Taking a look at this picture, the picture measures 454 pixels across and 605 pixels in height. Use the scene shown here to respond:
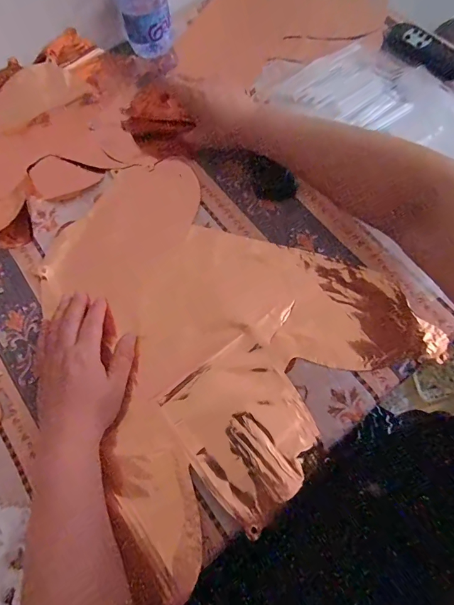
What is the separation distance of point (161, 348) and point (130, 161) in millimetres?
248

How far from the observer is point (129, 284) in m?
0.40

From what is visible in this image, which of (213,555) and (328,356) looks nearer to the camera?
(213,555)

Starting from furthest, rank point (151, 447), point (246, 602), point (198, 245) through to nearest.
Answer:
point (198, 245) → point (151, 447) → point (246, 602)

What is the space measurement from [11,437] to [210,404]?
0.20 meters

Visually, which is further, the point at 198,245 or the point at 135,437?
the point at 198,245

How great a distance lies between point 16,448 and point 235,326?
0.24 m

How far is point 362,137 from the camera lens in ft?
1.24

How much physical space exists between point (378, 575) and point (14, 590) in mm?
293

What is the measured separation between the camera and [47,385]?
350 mm

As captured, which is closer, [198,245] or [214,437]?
[214,437]

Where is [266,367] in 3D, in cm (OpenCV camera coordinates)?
(3.9, 6.6, 36.1)

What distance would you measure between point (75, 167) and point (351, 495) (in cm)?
47.6

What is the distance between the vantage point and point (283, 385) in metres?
0.35

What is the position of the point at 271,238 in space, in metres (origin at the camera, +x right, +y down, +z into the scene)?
(0.051, -0.074, 0.420)

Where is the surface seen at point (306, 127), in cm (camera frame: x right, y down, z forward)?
(9.1, -20.0, 41.9)

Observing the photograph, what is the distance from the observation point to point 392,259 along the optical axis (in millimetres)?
397

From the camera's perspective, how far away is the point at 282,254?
1.346ft

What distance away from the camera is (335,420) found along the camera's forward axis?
0.35m

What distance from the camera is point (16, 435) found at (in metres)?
0.35

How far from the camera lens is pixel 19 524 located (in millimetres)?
309

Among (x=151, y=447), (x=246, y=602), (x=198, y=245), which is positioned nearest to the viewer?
(x=246, y=602)

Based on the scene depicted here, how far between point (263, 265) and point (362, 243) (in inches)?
4.45
